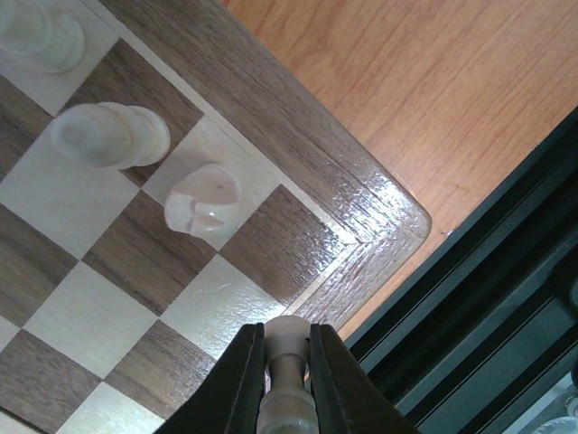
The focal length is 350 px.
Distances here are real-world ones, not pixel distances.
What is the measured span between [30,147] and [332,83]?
10.0 centimetres

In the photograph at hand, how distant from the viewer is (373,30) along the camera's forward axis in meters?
0.128

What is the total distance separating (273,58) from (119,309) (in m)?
0.092

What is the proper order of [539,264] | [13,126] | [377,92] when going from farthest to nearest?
[539,264] > [377,92] > [13,126]

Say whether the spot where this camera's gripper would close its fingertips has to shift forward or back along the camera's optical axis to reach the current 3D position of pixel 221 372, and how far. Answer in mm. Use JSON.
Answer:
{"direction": "back", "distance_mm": 29}

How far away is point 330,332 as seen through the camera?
8.4 cm

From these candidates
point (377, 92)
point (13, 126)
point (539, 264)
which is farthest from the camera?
point (539, 264)

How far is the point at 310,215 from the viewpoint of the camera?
0.377 feet

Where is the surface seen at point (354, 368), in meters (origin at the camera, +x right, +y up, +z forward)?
(0.013, -0.029, 0.068)

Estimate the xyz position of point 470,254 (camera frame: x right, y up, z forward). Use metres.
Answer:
(0.092, -0.018, 0.174)

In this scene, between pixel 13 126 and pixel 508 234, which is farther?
pixel 508 234

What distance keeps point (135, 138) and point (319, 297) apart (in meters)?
0.076

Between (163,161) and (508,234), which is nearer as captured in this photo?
(163,161)

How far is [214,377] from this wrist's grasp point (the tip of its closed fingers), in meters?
0.034

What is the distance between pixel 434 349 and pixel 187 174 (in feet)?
0.464

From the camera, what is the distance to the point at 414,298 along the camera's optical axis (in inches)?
6.98

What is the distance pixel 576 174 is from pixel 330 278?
14.1 centimetres

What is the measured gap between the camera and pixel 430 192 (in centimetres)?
14.4

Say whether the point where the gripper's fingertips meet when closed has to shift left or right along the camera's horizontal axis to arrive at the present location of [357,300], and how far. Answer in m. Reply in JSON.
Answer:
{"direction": "right", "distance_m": 0.024}

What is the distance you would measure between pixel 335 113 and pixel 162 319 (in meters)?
0.096

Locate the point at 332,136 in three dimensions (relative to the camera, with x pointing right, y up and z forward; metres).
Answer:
(0.015, 0.026, 0.110)

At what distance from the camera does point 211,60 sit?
102 millimetres

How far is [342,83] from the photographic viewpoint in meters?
0.131

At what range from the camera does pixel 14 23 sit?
72 millimetres

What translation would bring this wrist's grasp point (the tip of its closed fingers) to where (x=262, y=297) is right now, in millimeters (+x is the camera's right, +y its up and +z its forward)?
(-9, 8, 24)

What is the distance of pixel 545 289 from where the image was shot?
0.527 feet

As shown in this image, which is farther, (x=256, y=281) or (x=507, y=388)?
(x=507, y=388)
